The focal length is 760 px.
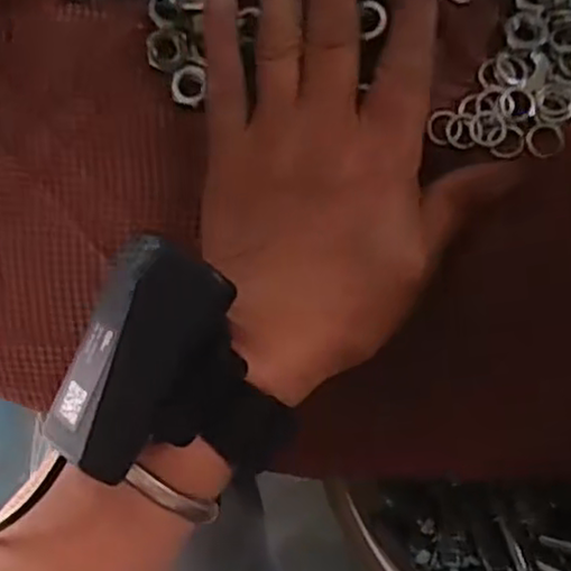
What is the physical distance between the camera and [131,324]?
21.3 cm

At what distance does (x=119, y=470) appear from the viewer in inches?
8.41

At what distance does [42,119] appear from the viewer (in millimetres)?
299

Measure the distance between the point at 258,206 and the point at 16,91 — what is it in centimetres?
11.6

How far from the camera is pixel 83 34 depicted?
31.0cm

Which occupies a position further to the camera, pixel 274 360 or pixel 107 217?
pixel 107 217

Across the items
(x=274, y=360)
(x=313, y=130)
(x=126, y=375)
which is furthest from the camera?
(x=313, y=130)

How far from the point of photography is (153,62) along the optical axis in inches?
12.11

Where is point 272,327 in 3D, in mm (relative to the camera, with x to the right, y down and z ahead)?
(-5, 14, 250)

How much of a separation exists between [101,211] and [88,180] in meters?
0.013

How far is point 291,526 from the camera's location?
2.333 ft

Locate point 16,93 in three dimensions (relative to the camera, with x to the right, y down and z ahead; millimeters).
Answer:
(-108, -76, 303)

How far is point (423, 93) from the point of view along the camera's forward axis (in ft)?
0.938

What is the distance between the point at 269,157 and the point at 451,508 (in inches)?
11.36

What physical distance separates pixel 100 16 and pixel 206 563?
0.864ft

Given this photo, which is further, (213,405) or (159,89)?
(159,89)

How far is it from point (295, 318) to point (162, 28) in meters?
0.137

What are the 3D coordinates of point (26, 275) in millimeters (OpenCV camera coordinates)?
(-105, -4, 300)

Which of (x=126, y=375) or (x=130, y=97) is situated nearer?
(x=126, y=375)

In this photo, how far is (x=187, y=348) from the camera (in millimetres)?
221

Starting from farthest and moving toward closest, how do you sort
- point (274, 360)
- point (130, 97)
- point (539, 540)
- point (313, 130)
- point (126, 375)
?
1. point (539, 540)
2. point (130, 97)
3. point (313, 130)
4. point (274, 360)
5. point (126, 375)

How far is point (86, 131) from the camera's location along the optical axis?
30.0cm
